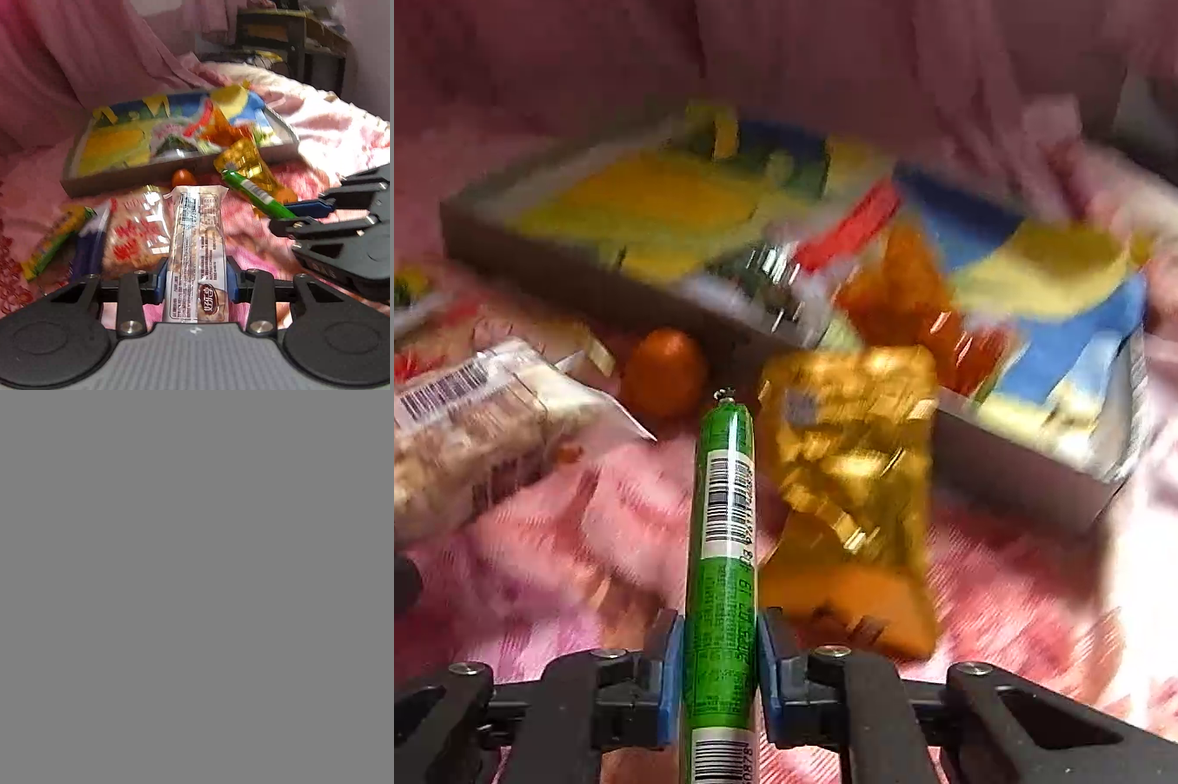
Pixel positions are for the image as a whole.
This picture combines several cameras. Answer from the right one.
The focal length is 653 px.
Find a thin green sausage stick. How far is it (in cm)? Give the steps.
Location: (724, 565)
Edges: (687, 596), (756, 597)
Apparent size = sqrt((756 - 687)^2 + (597 - 596)^2) = 69 px
Real size: about 1.5 cm
Distance = focal length * real size / apparent size = 653 * 1.5 / 69 = 14.2 cm
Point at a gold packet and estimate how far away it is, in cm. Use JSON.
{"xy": [852, 470], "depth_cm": 21.7}
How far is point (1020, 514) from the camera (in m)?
0.23
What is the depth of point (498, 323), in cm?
25.5
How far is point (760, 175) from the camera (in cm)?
43.0
